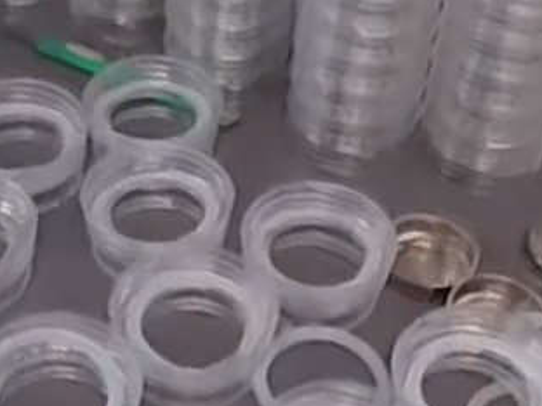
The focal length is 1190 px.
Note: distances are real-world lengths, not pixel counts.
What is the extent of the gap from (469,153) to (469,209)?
3.3 cm

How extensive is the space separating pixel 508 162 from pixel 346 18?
4.62 inches

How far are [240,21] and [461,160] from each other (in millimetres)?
136

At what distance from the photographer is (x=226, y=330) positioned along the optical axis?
52.2cm

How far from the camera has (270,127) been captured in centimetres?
63.9

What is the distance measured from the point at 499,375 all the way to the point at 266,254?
115 mm

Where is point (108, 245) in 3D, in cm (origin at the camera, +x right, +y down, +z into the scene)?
(-7.5, 2.0, 55.2)

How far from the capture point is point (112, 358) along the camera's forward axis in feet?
1.559

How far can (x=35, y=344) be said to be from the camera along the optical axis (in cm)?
48.7

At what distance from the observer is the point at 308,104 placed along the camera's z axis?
0.607 metres

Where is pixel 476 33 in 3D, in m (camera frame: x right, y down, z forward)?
(0.099, -0.081, 0.568)

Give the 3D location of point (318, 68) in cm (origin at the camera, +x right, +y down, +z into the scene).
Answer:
(2.4, -6.7, 59.0)

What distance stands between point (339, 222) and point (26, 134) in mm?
176

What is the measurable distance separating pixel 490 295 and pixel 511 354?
46mm

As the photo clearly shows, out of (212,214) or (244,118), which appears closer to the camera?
(212,214)

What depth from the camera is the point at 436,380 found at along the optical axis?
20.45 inches

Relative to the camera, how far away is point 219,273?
53.0cm

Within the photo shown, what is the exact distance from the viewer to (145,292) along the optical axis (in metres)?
0.509

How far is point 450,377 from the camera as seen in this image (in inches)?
20.45
